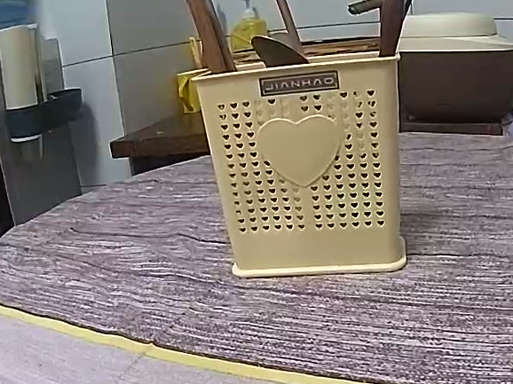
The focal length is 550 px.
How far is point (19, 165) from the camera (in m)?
1.000
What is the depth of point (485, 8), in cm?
122.0
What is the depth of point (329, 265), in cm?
40.5
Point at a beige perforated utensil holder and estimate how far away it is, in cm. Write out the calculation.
Position in the image: (300, 139)
Edges: (215, 170), (398, 162)
Size in the image = sqrt((398 - 215)^2 + (170 - 162)^2) = 183 px
Actual size ≈ 12.9 cm
Depth = focal length * actual size / size in the image = 550 * 12.9 / 183 = 38.8 cm
